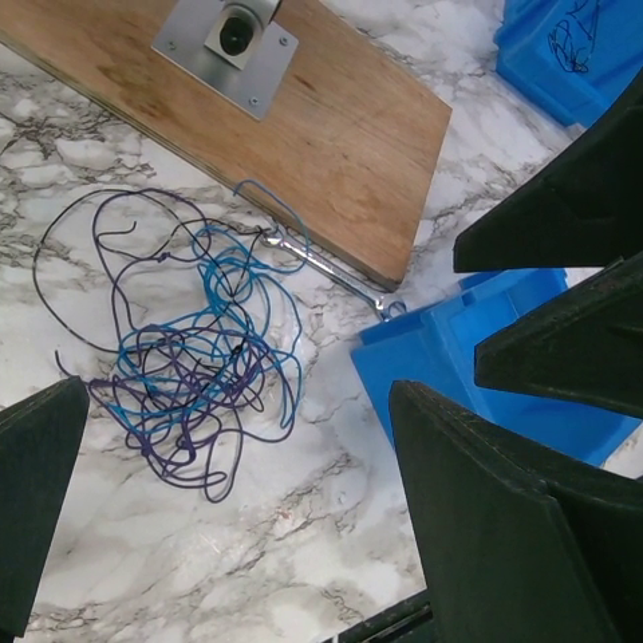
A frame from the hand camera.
**Would nudging the silver wrench near (356, 287) a little to the right in the camera's view make the gap between the silver wrench near (356, 287) and the gripper smaller or larger? Answer in JSON.**
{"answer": "larger"}

**Shifting the gripper to the camera's right: is that moving closer to the silver wrench near (356, 287)? Answer in JSON.**
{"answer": "yes"}

